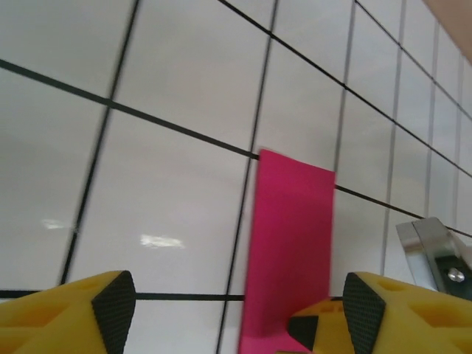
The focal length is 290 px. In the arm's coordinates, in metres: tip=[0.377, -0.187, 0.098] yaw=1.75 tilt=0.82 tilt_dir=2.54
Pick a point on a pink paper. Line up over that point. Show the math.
Pink paper: pixel (287, 280)
Where the gripper would land: (142, 249)
Error right in the image: about 0.116 m
Error up in the image: about -0.034 m
Image right, in the arm's axes = (cos(yaw), sin(yaw)) = (cos(1.75), sin(1.75)) = (-0.178, 0.984)
Image up, in the arm's axes = (-sin(yaw), cos(yaw)) = (-0.984, -0.178)
Move = error right * image right + error up * image up = 0.116 * (-0.178, 0.984) + (-0.034) * (-0.984, -0.178) = (0.013, 0.120) m
New position = tip + move = (0.377, -0.187) + (0.013, 0.120) = (0.390, -0.067) m
Length of the move = sqrt(0.013^2 + 0.120^2) = 0.121 m
Lined up before the move (within 0.02 m)? 0.121 >= 0.02, so no
